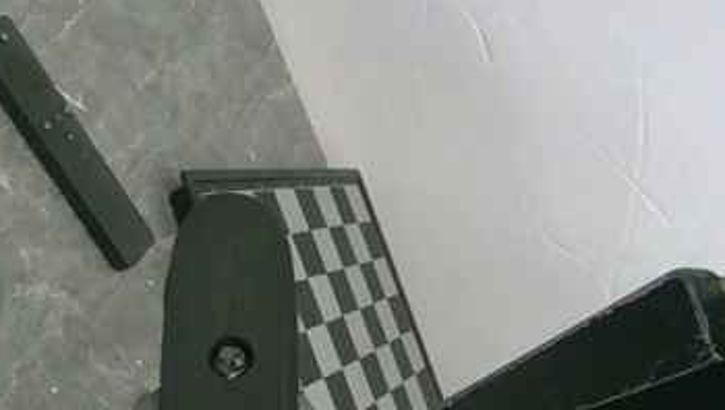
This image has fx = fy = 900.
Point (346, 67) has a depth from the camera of eighty-seven centimetres.
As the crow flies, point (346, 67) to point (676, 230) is thirty-three centimetres.
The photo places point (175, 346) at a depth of nine centimetres.
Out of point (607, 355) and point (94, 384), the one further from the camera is point (94, 384).
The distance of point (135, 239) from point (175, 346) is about forty-two centimetres.
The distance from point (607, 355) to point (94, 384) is thirty-one centimetres.
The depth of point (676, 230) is eighty centimetres.
